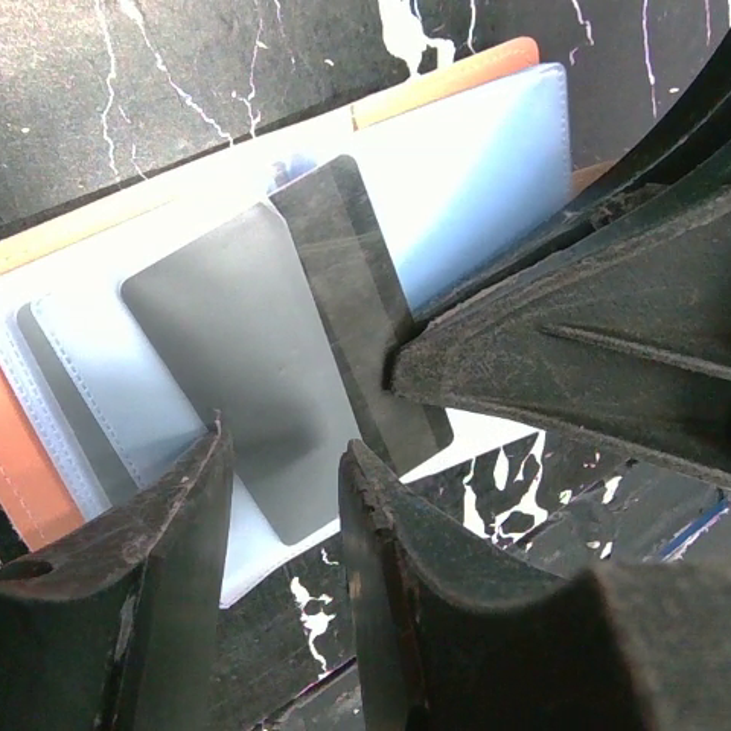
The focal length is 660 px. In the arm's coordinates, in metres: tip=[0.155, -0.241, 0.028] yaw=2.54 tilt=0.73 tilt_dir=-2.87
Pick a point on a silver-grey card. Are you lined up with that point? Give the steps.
Silver-grey card: pixel (242, 351)
Spot straight below the gripper: (267, 440)
Offset right in the image ~ -0.006 m
Offset up in the image ~ 0.023 m
Image right, in the arm's axes = (cos(yaw), sin(yaw)) = (cos(2.54), sin(2.54)) = (-0.824, 0.566)
Image up, in the arm's axes = (-sin(yaw), cos(yaw)) = (-0.566, -0.824)
Move = offset right * image right + offset up * image up = -0.006 * (-0.824, 0.566) + 0.023 * (-0.566, -0.824) = (-0.008, -0.022) m
New position = tip + move = (0.155, -0.241) + (-0.008, -0.022) = (0.147, -0.263) m
Distance to move = sqrt((-0.008)**2 + (-0.022)**2) = 0.023 m
Lined up (within 0.02 m)? 0.023 >= 0.02, so no
